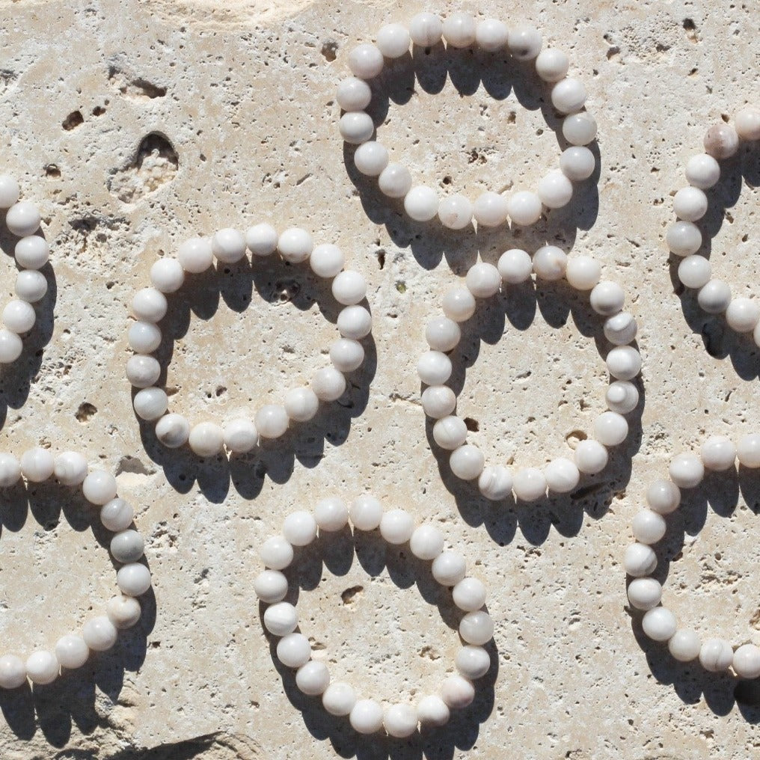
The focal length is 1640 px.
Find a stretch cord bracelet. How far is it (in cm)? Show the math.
Position in the image: (488, 43)
Edges: (344, 81), (595, 163)
Span in pixels = √((595 − 344)² + (163 − 81)²) = 264 px
Physical span ≈ 6.9 cm
Distance = focal length × physical span / span in pixels = 1640 × 6.9 / 264 = 42.9 cm
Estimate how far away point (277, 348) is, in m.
0.432
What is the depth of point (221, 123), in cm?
43.1
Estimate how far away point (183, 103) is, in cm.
43.0
